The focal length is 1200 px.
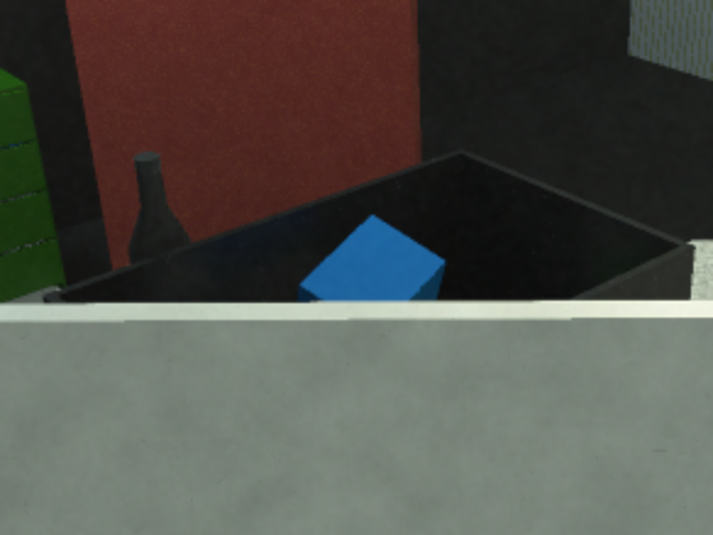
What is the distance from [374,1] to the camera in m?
2.920

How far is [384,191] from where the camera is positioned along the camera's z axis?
1.551 m

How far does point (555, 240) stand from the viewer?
4.965 ft

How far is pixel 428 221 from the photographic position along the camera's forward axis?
1.618 meters

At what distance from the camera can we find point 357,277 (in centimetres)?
138.3

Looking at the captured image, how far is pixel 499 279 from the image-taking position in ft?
5.355

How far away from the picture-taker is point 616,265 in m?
1.437

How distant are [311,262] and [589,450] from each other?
32.93 inches

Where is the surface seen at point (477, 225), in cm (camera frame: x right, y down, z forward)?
(16.5, -5.7, 163.4)

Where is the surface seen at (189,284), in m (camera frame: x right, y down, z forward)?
(-0.192, 0.020, 1.412)

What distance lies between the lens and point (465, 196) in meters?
1.635

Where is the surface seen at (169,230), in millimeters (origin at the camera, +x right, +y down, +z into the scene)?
(-220, -43, 1455)

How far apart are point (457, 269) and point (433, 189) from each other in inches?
5.62

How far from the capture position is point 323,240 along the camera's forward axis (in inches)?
59.66
